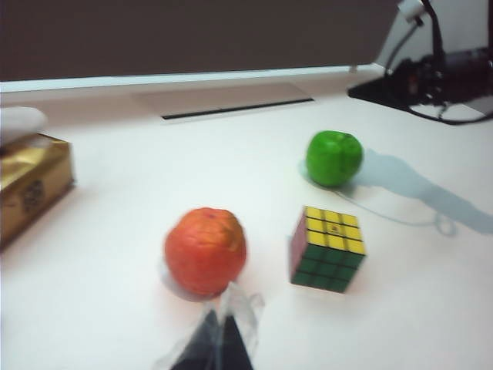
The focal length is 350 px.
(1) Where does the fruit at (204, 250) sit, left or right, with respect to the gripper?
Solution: The fruit at (204, 250)? left.
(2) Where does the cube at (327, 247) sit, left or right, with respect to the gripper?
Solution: The cube at (327, 247)? right.
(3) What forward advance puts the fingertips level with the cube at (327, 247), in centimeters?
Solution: Roughly 19.1 cm.
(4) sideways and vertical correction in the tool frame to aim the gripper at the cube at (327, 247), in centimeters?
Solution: Move 7.6 cm right and 12.6 cm down.
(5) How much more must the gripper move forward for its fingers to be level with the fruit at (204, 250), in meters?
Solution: 0.155 m more.
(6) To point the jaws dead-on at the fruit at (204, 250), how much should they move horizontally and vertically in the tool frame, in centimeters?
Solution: Shift 3.1 cm left and 10.1 cm down.
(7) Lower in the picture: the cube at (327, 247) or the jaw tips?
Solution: The jaw tips are lower in the picture.
